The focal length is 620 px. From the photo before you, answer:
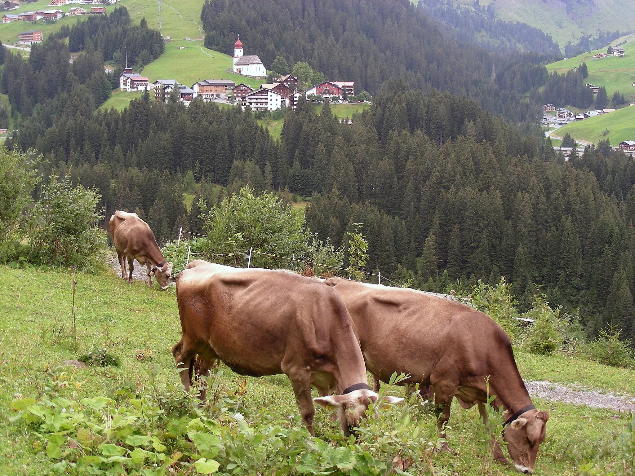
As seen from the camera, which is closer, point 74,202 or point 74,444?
point 74,444

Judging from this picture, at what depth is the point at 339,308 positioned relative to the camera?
7.68m

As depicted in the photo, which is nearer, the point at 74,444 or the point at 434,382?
the point at 74,444

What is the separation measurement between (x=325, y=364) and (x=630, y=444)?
343 centimetres

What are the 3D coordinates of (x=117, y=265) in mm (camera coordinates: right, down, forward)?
(-9648, 1323, 29844)

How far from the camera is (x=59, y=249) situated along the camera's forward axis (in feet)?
68.3

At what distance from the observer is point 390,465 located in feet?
17.9

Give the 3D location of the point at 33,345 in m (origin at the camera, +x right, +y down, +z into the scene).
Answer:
(-4.42, 1.67, 9.61)

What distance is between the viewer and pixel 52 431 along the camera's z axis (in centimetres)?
593

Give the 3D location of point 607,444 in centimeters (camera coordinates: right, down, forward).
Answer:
(424, 301, 903)

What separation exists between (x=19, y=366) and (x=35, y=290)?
818cm

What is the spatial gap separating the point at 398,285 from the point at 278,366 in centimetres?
3660

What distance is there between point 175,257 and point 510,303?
1402 centimetres

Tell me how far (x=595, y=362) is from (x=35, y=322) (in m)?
18.5

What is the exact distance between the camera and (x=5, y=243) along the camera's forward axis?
19.4m

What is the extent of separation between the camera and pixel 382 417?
5883 millimetres

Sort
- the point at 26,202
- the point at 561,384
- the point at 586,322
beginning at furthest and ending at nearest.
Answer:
the point at 586,322
the point at 26,202
the point at 561,384

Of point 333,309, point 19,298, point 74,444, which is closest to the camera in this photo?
point 74,444

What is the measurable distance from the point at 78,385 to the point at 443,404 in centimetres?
497

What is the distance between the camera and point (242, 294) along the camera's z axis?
8328 millimetres

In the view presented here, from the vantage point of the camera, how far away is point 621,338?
7475 centimetres

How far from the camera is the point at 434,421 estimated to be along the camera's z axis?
8.66 metres

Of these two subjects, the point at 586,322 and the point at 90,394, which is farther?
the point at 586,322
